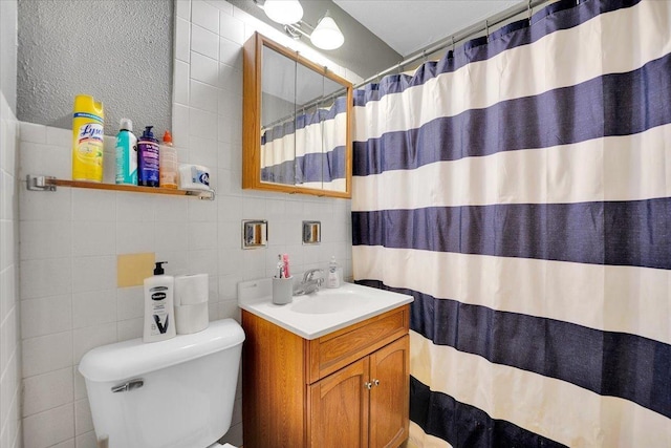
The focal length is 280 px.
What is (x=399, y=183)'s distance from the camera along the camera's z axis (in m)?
1.47

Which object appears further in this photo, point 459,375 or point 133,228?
point 459,375

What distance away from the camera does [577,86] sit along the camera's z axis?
3.15 ft

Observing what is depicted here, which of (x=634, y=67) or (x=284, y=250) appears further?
(x=284, y=250)

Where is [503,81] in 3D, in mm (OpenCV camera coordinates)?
(668, -566, 1111)

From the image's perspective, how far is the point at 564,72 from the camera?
0.99 metres

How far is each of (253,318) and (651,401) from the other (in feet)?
4.32

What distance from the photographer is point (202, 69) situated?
1.09 metres

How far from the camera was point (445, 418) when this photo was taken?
1279 millimetres

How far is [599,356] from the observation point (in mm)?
920

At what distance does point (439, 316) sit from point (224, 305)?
958 millimetres

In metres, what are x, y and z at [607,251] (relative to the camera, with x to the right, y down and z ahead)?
(0.88, 0.09, 0.91)

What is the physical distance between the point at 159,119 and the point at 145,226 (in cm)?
39

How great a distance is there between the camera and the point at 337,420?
3.30ft

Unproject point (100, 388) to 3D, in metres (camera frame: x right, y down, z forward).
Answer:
(-0.64, 0.44, 0.76)

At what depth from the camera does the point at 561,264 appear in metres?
1.00

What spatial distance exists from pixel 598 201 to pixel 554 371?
24.3 inches

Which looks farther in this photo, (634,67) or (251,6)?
(251,6)

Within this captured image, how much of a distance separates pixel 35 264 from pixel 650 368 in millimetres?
1813

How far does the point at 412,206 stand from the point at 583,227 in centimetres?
67

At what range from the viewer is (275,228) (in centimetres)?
132
